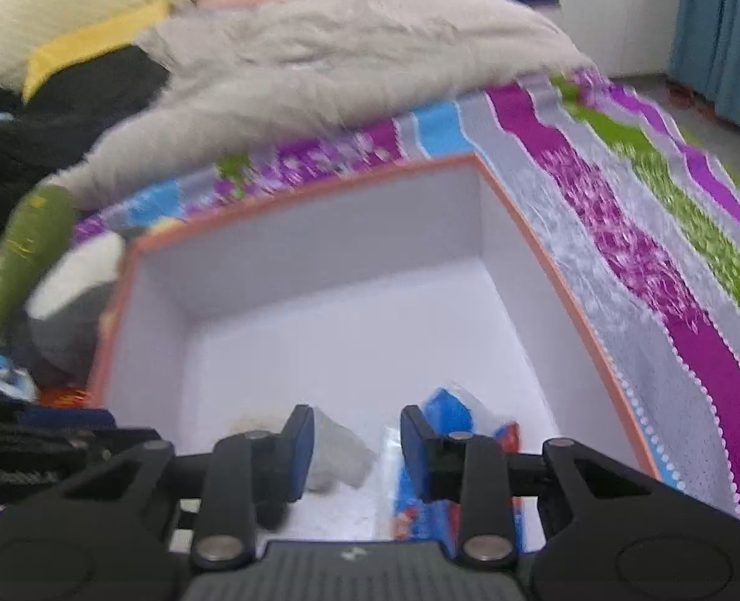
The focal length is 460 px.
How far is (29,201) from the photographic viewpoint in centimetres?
37.5

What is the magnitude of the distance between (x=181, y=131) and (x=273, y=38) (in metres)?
0.393

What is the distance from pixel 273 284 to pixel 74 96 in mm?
710

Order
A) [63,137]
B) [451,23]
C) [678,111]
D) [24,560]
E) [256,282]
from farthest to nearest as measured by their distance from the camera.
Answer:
[678,111] → [451,23] → [63,137] → [256,282] → [24,560]

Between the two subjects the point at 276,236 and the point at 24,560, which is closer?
the point at 24,560

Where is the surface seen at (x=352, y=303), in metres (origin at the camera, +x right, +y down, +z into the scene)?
(-0.016, 0.003, 0.423)

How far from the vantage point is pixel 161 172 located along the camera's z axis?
0.566 meters

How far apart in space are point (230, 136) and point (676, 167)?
0.591 metres

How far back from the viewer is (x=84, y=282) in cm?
36.2

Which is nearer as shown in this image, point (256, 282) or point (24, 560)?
point (24, 560)

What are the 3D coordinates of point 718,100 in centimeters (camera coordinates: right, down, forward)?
(153.8, -88.2, 143.3)

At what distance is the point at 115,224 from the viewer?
0.552 m

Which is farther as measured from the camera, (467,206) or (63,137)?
(63,137)

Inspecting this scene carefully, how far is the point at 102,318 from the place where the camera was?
0.338 m

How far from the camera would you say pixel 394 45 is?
0.699 m

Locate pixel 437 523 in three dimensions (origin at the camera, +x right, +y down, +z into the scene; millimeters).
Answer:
(38, 121, 226)

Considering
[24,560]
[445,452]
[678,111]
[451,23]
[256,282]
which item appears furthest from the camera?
[678,111]

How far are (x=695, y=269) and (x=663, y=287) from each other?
2.22 inches

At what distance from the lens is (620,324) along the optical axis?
0.355 m

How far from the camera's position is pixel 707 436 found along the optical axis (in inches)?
10.51

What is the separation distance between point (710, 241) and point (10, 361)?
77.2 cm

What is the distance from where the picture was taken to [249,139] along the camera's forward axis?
1.868ft

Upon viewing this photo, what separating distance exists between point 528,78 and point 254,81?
422mm
